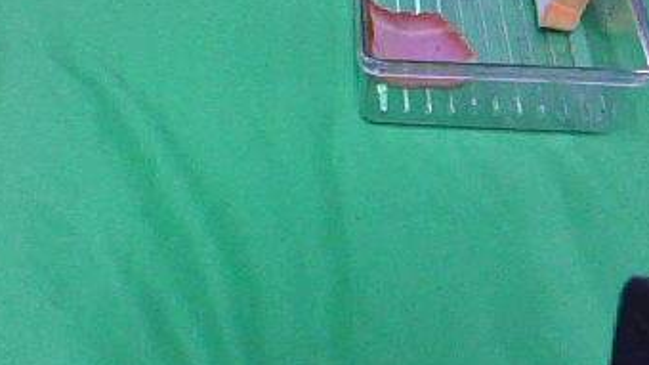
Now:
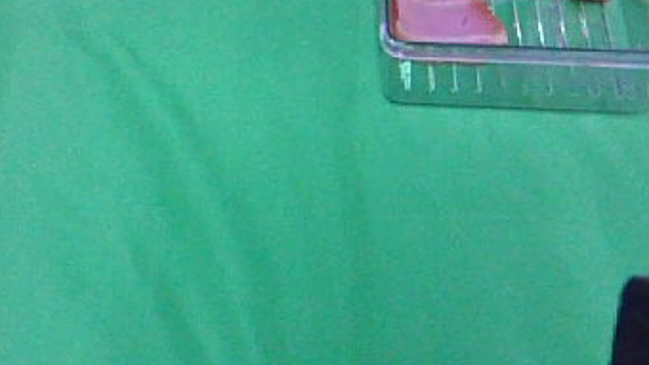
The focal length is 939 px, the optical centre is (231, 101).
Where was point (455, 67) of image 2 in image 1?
[428, 90]
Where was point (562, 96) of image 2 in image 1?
[531, 116]
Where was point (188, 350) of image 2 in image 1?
[171, 353]
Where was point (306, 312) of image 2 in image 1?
[287, 317]
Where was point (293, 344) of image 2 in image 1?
[274, 348]
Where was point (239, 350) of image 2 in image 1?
[222, 353]
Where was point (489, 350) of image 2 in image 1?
[466, 353]
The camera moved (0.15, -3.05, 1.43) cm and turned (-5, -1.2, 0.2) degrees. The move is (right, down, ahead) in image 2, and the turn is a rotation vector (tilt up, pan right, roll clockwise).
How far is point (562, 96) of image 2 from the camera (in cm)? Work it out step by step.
In image 1: (531, 116)
Lens distortion: small
With the camera's turn undone = (531, 116) rotated by (5, 1.2, -0.2) degrees = (554, 33)
Disparity in y = 33 - 96 = -63 px
Pixels from centre = 33 - 101 = -68 px
Depth = (focal length * move down - pixels from centre * move ahead) / disparity = (939 * (-3.05) - (-68) * 1.43) / (-63) = (-2863.95 - (-97.24)) / (-63) = -2766.71 / (-63) = 43.9 cm
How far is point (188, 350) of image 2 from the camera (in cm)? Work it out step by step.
In image 1: (171, 353)
Lens distortion: small
With the camera's turn undone = (171, 353) rotated by (5, 1.2, -0.2) degrees = (192, 267)
Disparity in y = 267 - 350 = -83 px
Pixels from centre = 267 - 101 = 166 px
Depth = (focal length * move down - pixels from centre * move ahead) / disparity = (939 * (-3.05) - 166 * 1.43) / (-83) = (-2863.95 - 237.38) / (-83) = -3101.33 / (-83) = 37.4 cm
